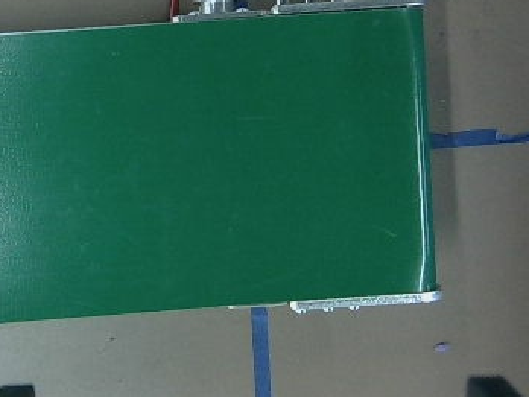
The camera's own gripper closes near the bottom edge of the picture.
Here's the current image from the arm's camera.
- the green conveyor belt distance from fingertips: 22.6 cm.
